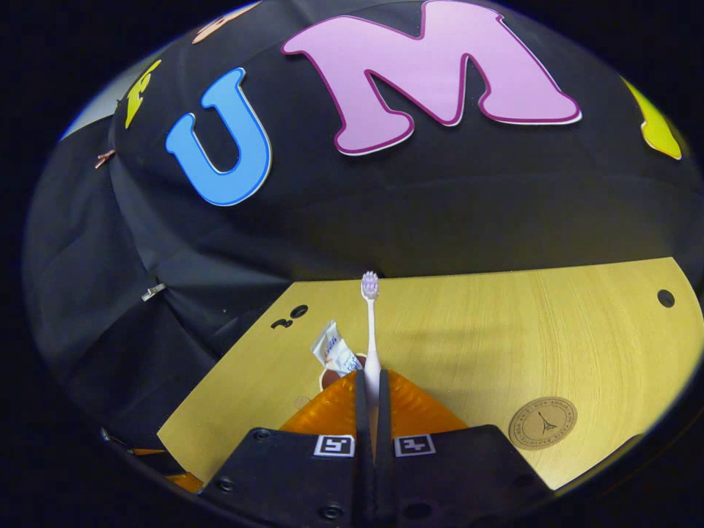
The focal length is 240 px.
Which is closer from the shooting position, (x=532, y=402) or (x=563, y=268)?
(x=532, y=402)

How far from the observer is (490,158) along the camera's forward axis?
0.828 feet

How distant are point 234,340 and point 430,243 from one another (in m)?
0.83

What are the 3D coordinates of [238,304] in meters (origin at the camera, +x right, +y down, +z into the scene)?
(-0.396, 0.157, 0.745)

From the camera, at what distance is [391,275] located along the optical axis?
52.6cm

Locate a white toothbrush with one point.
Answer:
(370,323)

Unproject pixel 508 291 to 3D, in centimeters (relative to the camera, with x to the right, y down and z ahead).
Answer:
(29.3, 5.7, 36.9)

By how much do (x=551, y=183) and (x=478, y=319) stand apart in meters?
0.28

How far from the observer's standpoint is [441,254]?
43.0 cm

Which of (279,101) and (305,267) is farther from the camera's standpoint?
(305,267)

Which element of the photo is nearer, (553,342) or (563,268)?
(553,342)

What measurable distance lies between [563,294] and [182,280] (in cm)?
106.8

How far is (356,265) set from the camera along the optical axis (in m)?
0.53

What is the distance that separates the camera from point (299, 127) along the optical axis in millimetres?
302

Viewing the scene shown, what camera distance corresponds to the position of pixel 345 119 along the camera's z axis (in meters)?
0.27

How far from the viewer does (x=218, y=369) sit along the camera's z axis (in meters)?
0.47

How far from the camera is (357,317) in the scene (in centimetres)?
47.9

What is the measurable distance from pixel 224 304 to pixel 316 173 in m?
0.65
